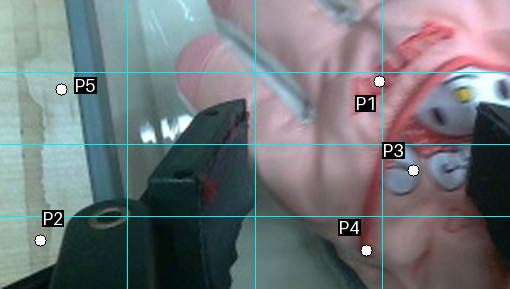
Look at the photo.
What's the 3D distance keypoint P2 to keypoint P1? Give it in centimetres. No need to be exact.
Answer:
15 centimeters
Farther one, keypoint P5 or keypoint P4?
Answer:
keypoint P5
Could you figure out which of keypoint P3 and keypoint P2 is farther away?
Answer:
keypoint P2
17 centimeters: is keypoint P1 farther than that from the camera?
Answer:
no
